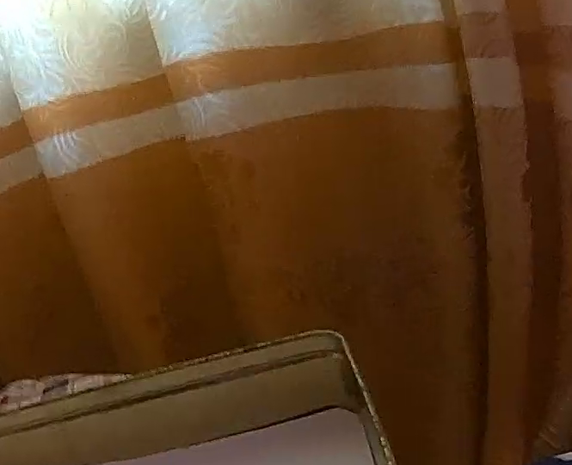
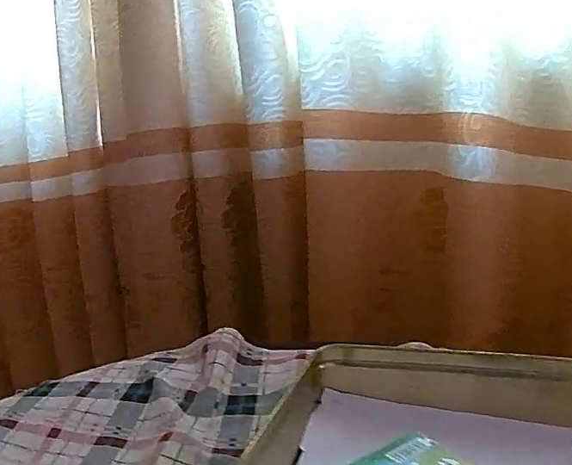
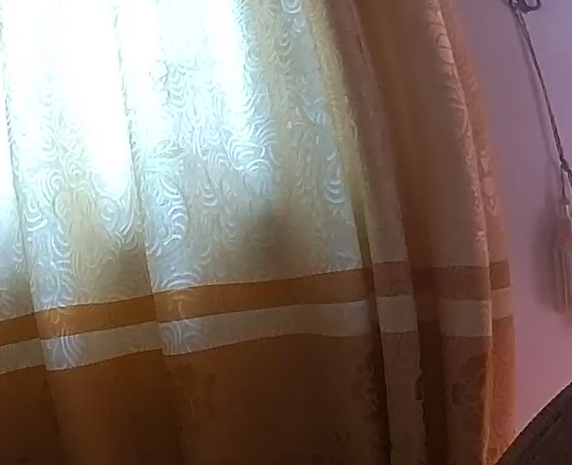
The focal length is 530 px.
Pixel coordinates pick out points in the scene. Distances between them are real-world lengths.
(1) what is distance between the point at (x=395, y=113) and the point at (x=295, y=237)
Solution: ~7.1 inches
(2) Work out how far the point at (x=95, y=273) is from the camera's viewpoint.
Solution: ~22.5 inches
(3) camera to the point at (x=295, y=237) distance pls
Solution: ~23.5 inches
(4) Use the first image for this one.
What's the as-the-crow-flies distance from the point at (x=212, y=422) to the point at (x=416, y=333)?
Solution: ~11.7 inches
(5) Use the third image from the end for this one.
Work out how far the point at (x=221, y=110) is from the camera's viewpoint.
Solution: ~16.0 inches
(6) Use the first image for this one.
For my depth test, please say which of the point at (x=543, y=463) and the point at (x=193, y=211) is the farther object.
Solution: the point at (x=193, y=211)
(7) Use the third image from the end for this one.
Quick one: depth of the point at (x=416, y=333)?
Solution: ~19.0 inches
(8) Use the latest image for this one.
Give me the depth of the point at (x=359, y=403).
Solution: ~20.5 inches
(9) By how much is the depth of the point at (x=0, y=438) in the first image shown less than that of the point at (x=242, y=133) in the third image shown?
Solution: 15.5 inches
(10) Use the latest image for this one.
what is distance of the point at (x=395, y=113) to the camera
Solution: ~20.7 inches
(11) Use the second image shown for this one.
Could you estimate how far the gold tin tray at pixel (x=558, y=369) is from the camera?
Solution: ~10.8 inches
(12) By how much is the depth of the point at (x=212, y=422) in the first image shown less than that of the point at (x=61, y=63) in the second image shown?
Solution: 18.0 inches
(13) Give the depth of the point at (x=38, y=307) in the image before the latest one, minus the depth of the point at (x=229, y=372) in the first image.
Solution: 25.6 inches
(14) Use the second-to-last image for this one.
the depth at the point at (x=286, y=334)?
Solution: ~25.5 inches
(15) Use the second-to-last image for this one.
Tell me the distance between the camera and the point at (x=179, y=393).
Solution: ~13.8 inches
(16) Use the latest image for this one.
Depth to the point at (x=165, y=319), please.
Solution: ~20.7 inches
